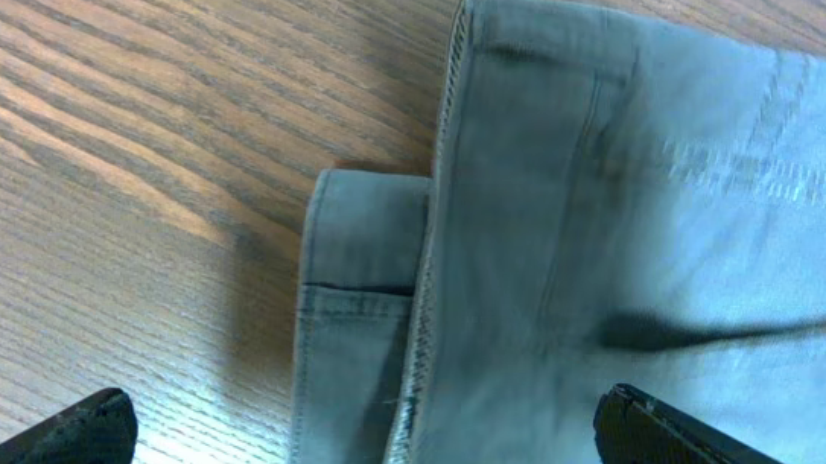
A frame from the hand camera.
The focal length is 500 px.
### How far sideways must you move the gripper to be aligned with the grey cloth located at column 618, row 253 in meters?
right by 0.099 metres

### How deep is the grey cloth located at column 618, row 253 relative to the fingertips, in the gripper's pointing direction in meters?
approx. 0.100 metres

